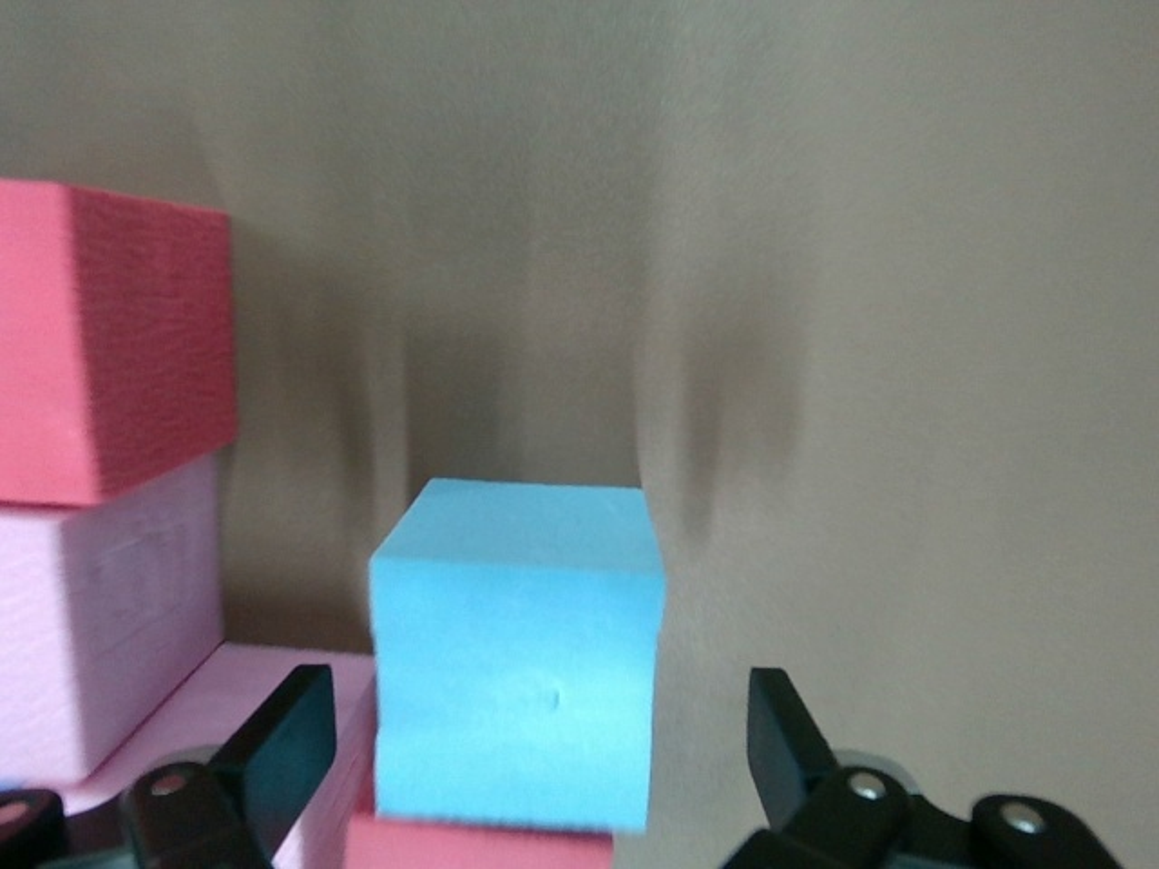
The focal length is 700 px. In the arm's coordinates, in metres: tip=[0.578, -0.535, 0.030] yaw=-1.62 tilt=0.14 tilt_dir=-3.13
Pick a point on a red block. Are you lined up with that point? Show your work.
Red block: at (381, 842)
Spot straight below the gripper: (541, 707)
Offset right in the image: about -0.037 m
Offset up in the image: about -0.026 m
Image right, in the arm's axes = (cos(yaw), sin(yaw)) = (cos(-1.62), sin(-1.62)) = (-0.049, -0.999)
Image up, in the arm's axes = (-sin(yaw), cos(yaw)) = (0.999, -0.049)
Move = offset right * image right + offset up * image up = -0.037 * (-0.049, -0.999) + (-0.026) * (0.999, -0.049) = (-0.024, 0.038) m
New position = tip + move = (0.578, -0.535) + (-0.024, 0.038) = (0.554, -0.497) m
Length of the move = sqrt((-0.024)^2 + 0.038^2) = 0.045 m
Lined up (within 0.02 m)? 0.045 >= 0.02, so no
